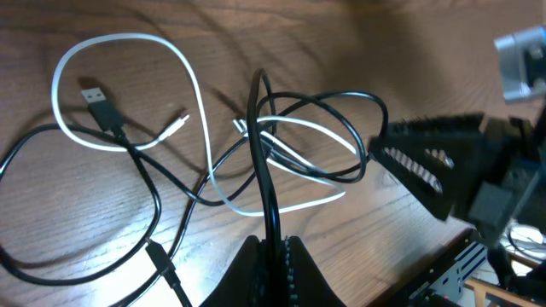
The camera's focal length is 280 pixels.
Q: How far does the spot at pixel (386, 36) lie from the point of view of this shot?
A: Looks like 35.7 centimetres.
Q: Quick one: depth of the spot at pixel (181, 101)?
A: Estimated at 23.8 centimetres.
Q: Report the depth value at the spot at pixel (66, 216).
A: Roughly 20.3 centimetres from the viewpoint.
Q: What's the depth of the spot at pixel (460, 182) in this frame?
A: Looks like 18.2 centimetres.
Q: How much distance separates the camera from the spot at pixel (113, 275)?
A: Its depth is about 22.2 centimetres.
Q: Work out how far the spot at pixel (115, 280) is from the camera's viewpoint.
A: The depth is 22.3 centimetres.
Q: Estimate the distance between the camera and the spot at pixel (62, 221).
A: The camera is 20.2 centimetres from the spot at pixel (62, 221).
